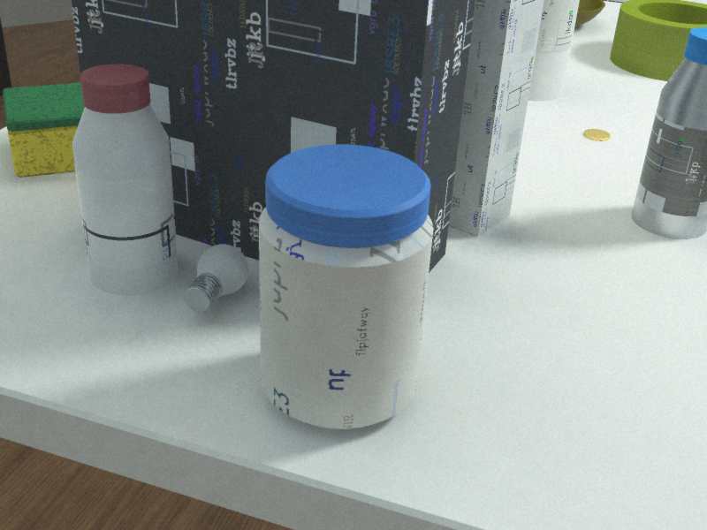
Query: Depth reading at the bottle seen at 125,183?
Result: It's about 388mm away.
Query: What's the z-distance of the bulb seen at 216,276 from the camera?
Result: The depth is 403mm.
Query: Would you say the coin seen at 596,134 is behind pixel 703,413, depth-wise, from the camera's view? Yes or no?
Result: Yes.
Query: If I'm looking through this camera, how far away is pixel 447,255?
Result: 468mm, roughly.
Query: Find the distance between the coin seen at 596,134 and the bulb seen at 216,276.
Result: Straight line: 348mm.
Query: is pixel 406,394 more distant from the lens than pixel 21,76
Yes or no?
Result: No.
